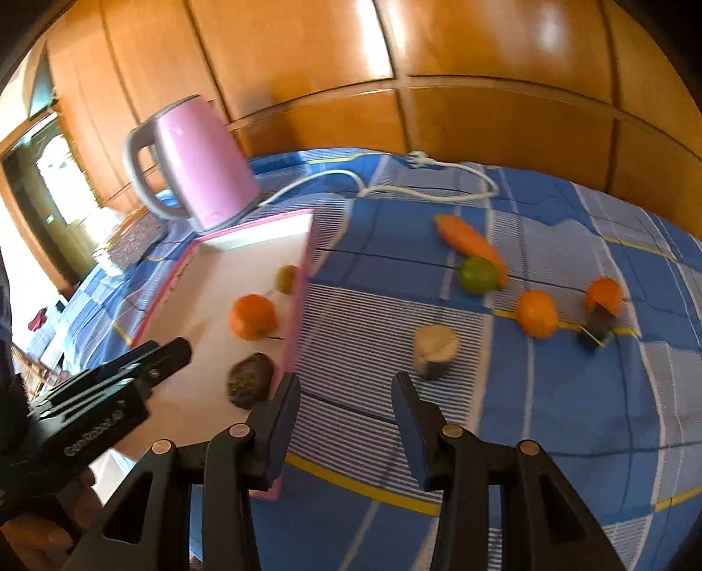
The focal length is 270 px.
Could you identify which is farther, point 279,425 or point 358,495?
point 358,495

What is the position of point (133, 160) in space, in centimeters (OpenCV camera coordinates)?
(-31.0, -21.4, 26.0)

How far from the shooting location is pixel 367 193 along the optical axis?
1.060ft

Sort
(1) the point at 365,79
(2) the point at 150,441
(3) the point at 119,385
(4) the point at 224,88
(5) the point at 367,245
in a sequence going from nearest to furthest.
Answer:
(3) the point at 119,385 < (2) the point at 150,441 < (5) the point at 367,245 < (1) the point at 365,79 < (4) the point at 224,88

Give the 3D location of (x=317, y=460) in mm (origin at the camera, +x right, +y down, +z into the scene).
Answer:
(-17, 96, 150)

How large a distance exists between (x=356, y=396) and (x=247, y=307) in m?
0.108

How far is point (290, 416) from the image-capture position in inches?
3.81

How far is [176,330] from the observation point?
0.850 ft

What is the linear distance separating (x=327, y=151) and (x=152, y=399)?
48.7 centimetres

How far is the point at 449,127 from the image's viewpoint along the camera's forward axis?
353 mm

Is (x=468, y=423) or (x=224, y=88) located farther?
(x=224, y=88)

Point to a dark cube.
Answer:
(597,329)

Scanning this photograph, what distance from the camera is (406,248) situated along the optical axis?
273 millimetres

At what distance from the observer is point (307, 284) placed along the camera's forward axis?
0.854 feet

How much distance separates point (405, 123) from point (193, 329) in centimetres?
45.2

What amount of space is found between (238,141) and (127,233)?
33.0cm

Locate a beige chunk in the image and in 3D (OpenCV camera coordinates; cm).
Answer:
(435, 349), at (5.7, 2.7, 16.2)

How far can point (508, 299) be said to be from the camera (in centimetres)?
20.3

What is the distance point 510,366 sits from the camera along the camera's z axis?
0.163 meters

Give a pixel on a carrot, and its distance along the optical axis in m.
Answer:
(467,239), 0.235 m
